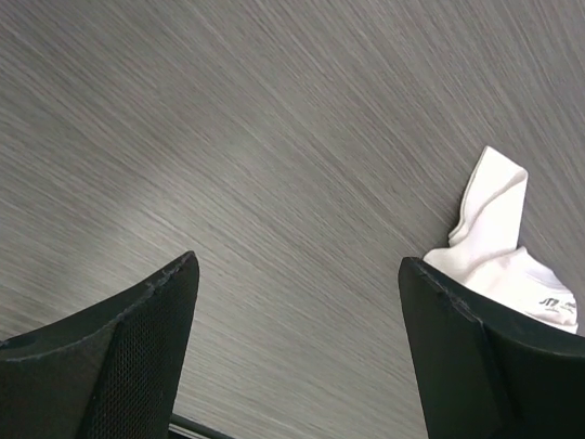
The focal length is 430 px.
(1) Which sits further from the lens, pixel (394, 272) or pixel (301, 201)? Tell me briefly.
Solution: The farther one is pixel (394, 272).
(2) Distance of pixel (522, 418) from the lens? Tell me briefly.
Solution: The depth is 66 mm.
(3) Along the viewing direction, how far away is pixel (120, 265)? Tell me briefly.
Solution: 282 mm from the camera.
